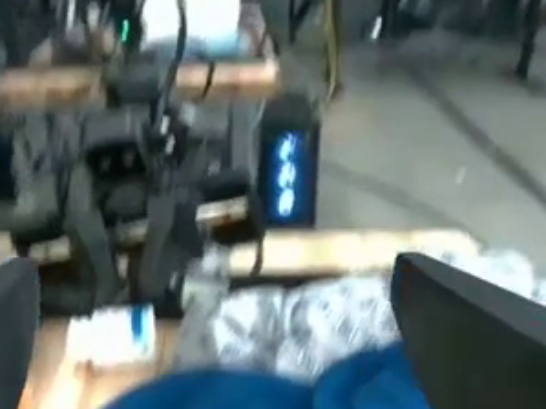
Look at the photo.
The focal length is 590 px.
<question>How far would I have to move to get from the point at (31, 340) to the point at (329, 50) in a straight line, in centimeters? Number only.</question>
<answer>470.3</answer>
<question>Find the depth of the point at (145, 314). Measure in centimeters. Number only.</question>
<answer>60.5</answer>
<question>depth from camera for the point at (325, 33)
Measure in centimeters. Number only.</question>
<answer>460.5</answer>
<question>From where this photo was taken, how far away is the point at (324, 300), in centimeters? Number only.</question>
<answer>55.6</answer>
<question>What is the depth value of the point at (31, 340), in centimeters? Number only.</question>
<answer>9.4</answer>
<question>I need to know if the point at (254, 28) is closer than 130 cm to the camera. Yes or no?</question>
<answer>No</answer>
